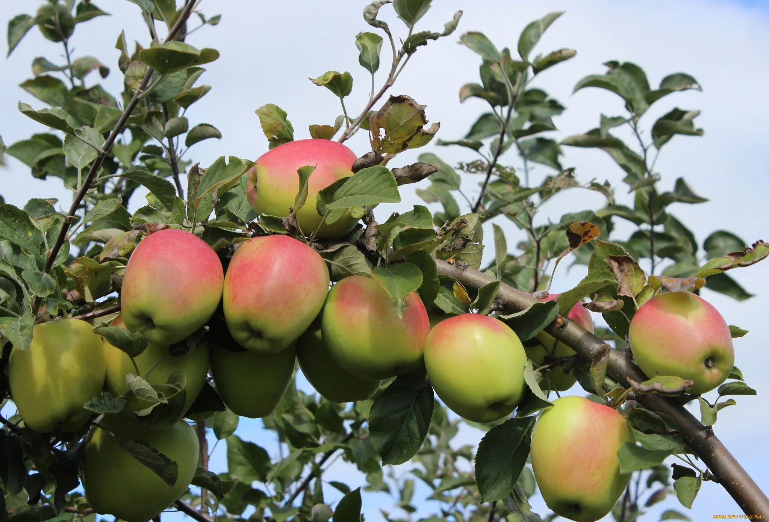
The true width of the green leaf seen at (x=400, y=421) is 2 inches.
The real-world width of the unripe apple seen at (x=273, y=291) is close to 3 inches.
